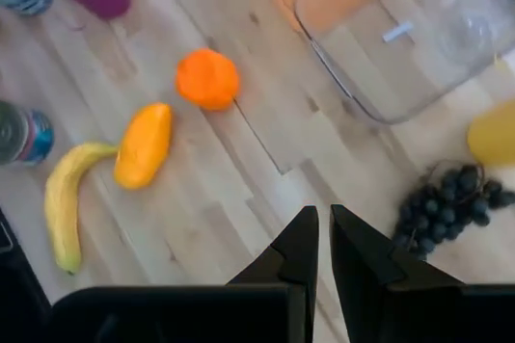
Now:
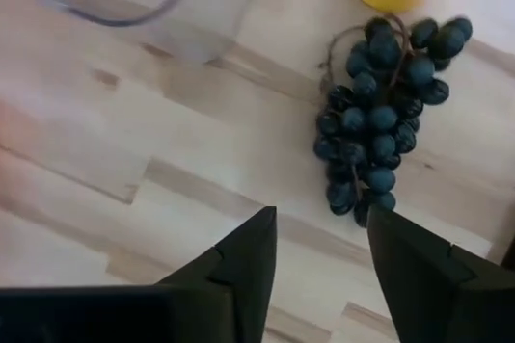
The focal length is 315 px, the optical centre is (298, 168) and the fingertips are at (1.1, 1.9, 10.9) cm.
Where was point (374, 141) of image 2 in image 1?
[435, 224]
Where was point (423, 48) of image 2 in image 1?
[487, 195]
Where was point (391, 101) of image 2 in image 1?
[456, 210]
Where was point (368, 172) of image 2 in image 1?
[422, 237]
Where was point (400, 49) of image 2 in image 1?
[476, 188]
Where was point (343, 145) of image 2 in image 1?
[417, 215]
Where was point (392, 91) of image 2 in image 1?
[459, 205]
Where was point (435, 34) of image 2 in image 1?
[498, 192]
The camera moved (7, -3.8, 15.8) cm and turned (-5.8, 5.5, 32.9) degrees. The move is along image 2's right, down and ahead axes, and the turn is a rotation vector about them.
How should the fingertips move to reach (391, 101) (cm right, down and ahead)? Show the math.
Same point in image 1: (456, 210)
Lens distortion: small, but there's too little parallax to triangulate reliably
Depth ≈ 19.6 cm
Right of the camera = (x − centre x) × depth ÷ focal length = (391 − 298) × 19.6 ÷ 315 = 5.8 cm
Down from the camera = (y − centre y) × depth ÷ focal length = (101 − 168) × 19.6 ÷ 315 = -4.2 cm
Offset = (right, down, depth) − fingertips = (5.8, -4.2, 19.6) − (1.1, 1.9, 10.9) = (4.7, -6.1, 8.7) cm
Would the fingertips close on that exact spot? no
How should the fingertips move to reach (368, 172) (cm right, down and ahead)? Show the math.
Same point in image 1: (422, 237)
Lens distortion: small
Without the rotation = (422, 237) rotated by (5.8, -5.5, -32.9) degrees = (397, 138)
Disparity in y = 138 − 172 = -34 px
Pixels from centre = 138 − 168 = -30 px
Depth = (focal length × move down − pixels from centre × move ahead) ÷ disparity = (315 × (-3.8) − (-30) × 15.8) ÷ (-34) = (-1197 − (-474)) ÷ (-34) = -723 ÷ (-34) = 21.3 cm
Right of the camera = (x − centre x) × depth ÷ focal length = (368 − 298) × 21.3 ÷ 315 = 4.7 cm
Down from the camera = (y − centre y) × depth ÷ focal length = (172 − 168) × 21.3 ÷ 315 = 0.3 cm
Offset = (right, down, depth) − fingertips = (4.7, 0.3, 21.3) − (1.1, 1.9, 10.9) = (3.6, -1.6, 10.4) cm
Would the fingertips close on that exact spot? no
